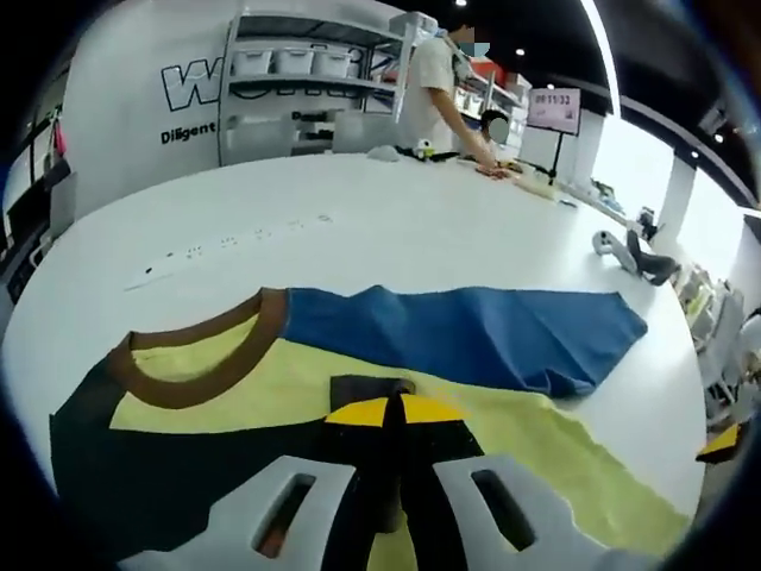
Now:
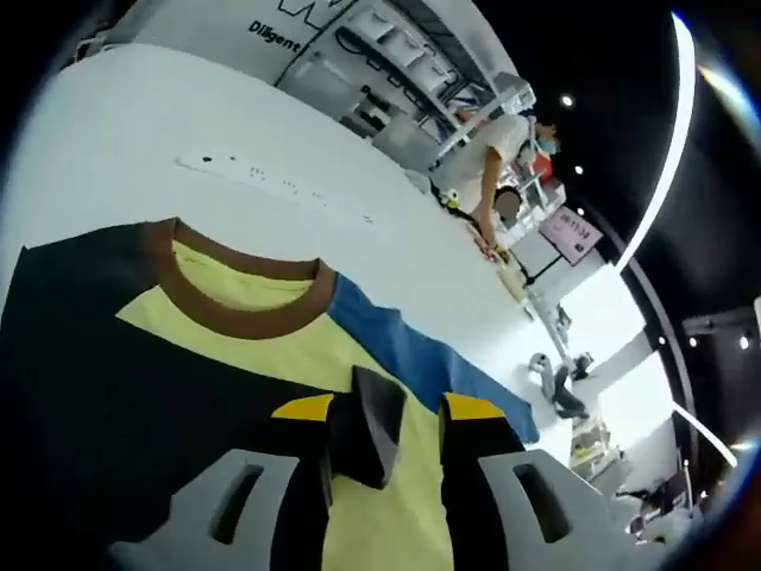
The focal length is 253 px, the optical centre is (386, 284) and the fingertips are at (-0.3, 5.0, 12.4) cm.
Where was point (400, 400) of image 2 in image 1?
[397, 397]
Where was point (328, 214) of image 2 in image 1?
[279, 240]
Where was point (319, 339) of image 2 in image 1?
[279, 368]
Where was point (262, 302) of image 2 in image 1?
[209, 362]
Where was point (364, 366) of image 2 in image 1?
[344, 374]
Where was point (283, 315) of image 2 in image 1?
[232, 363]
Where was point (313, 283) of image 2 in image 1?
[259, 316]
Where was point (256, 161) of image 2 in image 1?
[190, 243]
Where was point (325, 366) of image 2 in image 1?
[295, 394]
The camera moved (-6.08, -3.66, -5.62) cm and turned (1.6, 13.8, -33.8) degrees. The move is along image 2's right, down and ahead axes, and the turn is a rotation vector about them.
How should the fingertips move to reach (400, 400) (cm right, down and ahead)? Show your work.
Match in image 1: (397, 397)
Lens distortion: small
Corrected for the turn = (397, 397) rotated by (-1.6, -13.8, 33.8) degrees = (267, 379)
Disparity in x = 267 - 400 = -133 px
Pixels from centre = 267 - 386 = -119 px
Depth = (focal length * move right - pixels from centre * move ahead) / disparity = (253 * (-6.08) - (-119) * (-5.62)) / (-133) = (-1538.24 - 668.78) / (-133) = -2207.02 / (-133) = 16.6 cm
Right of the camera ≈ 0.9 cm
Down from the camera ≈ 8.2 cm
From the fingertips = (right, down, depth) - fingertips = (0.9, 8.2, 16.6) - (-0.3, 5.0, 12.4) = (1.2, 3.2, 4.2) cm
Between the fingers? no
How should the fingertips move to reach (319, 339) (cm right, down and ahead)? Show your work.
Match in image 1: (279, 368)
Lens distortion: too large to triangulate
Estimated depth ≈ 16.0 cm
Right of the camera ≈ -4.5 cm
Down from the camera ≈ 3.6 cm
From the fingertips = (right, down, depth) - fingertips = (-4.5, 3.6, 16.0) - (-0.3, 5.0, 12.4) = (-4.2, -1.4, 3.6) cm
Between the fingers? no
